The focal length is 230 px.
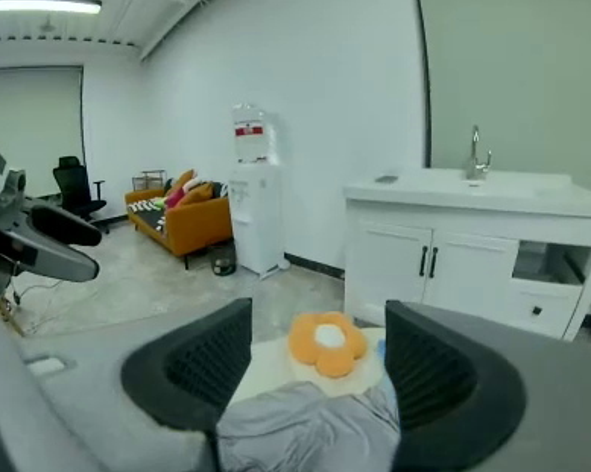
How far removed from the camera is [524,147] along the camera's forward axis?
80.5 centimetres

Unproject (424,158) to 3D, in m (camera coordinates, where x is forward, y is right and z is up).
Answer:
(1.088, 0.702, 0.403)

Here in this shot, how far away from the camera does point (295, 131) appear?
1463 mm

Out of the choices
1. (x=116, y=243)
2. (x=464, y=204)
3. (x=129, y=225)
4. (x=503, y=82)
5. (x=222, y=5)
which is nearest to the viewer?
(x=464, y=204)

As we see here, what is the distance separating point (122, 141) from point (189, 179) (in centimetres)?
171.6

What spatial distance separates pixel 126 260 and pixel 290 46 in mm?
2326

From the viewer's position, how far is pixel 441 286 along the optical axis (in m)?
0.771

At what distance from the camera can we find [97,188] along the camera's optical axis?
8.633 ft

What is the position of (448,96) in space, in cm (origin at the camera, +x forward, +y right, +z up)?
(94.7, 83.7, 73.3)

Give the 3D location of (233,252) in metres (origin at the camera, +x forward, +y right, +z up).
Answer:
(1.901, -0.511, -0.144)

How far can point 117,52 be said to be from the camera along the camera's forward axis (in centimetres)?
232.1

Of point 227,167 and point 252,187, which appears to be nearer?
point 252,187

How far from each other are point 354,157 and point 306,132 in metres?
0.384

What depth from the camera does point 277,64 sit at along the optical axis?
1372 millimetres

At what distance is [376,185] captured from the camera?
789 millimetres

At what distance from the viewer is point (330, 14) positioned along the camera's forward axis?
1.026 meters

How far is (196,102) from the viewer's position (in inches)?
81.26

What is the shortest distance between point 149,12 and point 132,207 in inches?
93.42

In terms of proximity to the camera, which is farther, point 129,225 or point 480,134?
point 129,225

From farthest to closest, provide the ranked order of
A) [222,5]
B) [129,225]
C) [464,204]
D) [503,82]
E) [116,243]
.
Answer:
[129,225] → [116,243] → [222,5] → [503,82] → [464,204]

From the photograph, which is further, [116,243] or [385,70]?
[116,243]

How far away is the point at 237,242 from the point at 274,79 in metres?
1.264

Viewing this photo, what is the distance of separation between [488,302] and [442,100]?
1038 mm
